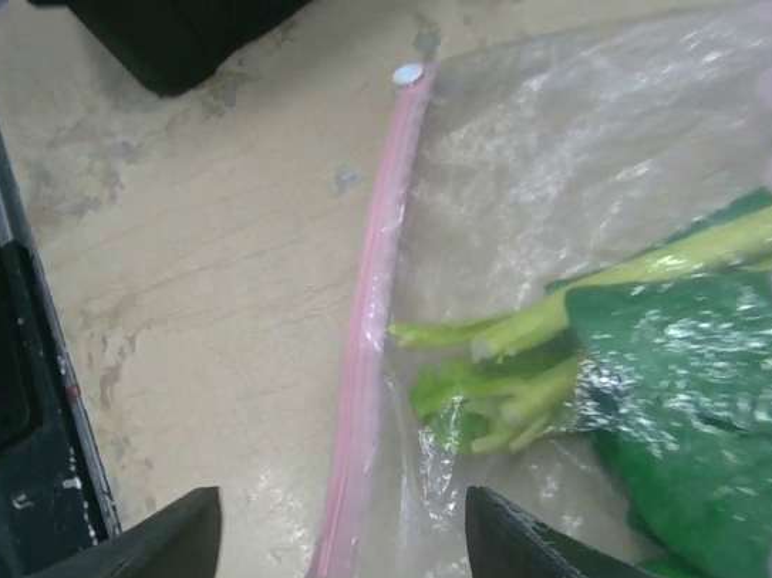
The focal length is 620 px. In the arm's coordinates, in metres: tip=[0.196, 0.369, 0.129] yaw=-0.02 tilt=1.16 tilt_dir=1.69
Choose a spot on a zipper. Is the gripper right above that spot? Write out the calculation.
Zipper: pixel (370, 320)
Spot straight below the gripper: (430, 546)
Error right in the picture ≈ -0.013 m
Error up in the picture ≈ 0.086 m
Picture right, in the arm's axes = (cos(yaw), sin(yaw)) = (cos(-0.02), sin(-0.02)) = (1.000, -0.020)
Picture up, in the arm's axes = (-sin(yaw), cos(yaw)) = (0.020, 1.000)
Move = error right × picture right + error up × picture up = -0.013 × (1.000, -0.020) + 0.086 × (0.020, 1.000) = (-0.011, 0.086) m
New position = tip + move = (0.196, 0.369) + (-0.011, 0.086) = (0.185, 0.455) m
Length of the move = √((-0.011)² + 0.086²) = 0.087 m
Lined up (within 0.02 m)? 0.087 ≥ 0.02, so no
